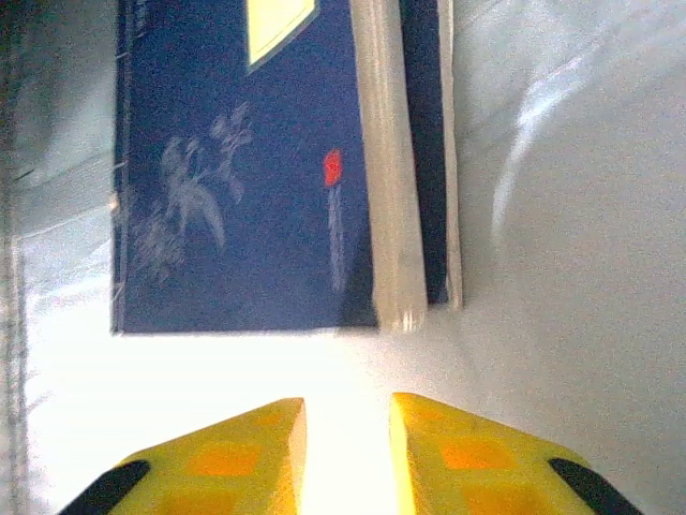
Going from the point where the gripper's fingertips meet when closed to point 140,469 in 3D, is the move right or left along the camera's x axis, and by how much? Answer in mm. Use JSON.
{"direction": "left", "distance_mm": 32}

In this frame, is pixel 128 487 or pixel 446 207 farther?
pixel 446 207

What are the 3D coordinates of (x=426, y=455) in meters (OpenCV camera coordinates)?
(0.013, 0.031, 0.066)

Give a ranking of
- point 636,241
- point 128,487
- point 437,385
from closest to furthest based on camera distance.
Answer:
point 128,487 < point 636,241 < point 437,385

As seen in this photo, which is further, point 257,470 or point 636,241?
point 636,241

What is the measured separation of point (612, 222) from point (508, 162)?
1.24 inches

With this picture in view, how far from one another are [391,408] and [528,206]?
0.068 meters

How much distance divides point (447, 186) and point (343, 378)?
2.79 inches

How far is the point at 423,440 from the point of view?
0.231 feet

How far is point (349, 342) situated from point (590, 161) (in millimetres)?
89

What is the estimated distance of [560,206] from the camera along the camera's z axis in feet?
0.372

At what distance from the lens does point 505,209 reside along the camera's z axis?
12.0cm

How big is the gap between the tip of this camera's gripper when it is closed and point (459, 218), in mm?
67

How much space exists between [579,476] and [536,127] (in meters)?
0.092

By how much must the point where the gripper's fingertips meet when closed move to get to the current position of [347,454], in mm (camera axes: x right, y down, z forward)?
(0, 30, 45)

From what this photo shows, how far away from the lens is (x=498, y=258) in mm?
120

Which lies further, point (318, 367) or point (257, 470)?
point (318, 367)

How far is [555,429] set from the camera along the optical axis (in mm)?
111

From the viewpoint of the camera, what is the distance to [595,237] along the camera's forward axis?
4.29 inches

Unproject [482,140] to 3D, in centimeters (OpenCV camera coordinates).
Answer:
(4.1, -3.5, 12.5)

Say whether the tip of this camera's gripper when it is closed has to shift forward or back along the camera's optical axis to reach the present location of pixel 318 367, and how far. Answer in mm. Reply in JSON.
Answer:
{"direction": "forward", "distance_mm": 52}

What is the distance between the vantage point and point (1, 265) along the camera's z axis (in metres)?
0.258

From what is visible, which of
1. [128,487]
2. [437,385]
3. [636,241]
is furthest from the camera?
[437,385]

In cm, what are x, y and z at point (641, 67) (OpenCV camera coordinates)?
(7.6, -4.9, 10.6)

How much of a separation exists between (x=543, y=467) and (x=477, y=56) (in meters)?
0.114

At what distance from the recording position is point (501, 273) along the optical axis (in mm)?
120

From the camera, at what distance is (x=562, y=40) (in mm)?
116
